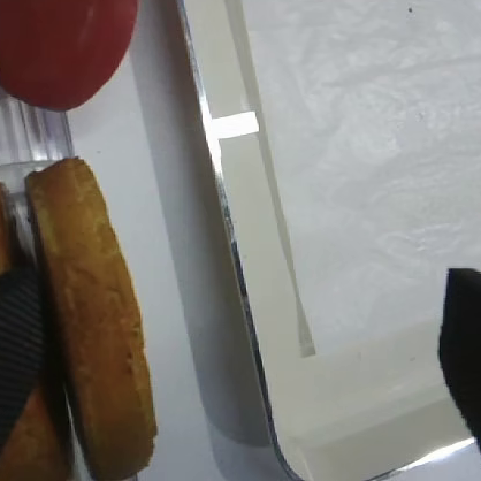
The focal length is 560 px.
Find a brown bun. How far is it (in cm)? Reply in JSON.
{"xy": [98, 314], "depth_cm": 13.6}
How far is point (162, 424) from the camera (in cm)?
23.9
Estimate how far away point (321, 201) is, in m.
0.269
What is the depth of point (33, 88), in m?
0.202
